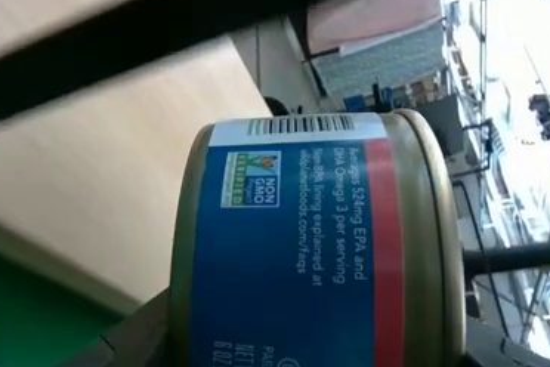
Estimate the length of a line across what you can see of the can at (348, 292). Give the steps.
Real size ≈ 4.5 cm
Edges: (170, 296), (461, 290)
Size in pixels = sqrt((461 - 170)^2 + (296 - 290)^2) = 291 px
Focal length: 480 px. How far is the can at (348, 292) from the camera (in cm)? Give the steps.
Distance = focal length * real size / size in pixels = 480 * 4.5 / 291 = 7.4 cm
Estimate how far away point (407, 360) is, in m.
0.071
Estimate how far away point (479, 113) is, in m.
4.726
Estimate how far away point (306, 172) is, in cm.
8.1
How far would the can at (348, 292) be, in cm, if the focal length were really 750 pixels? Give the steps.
Distance = focal length * real size / size in pixels = 750 * 4.5 / 291 = 11.6 cm
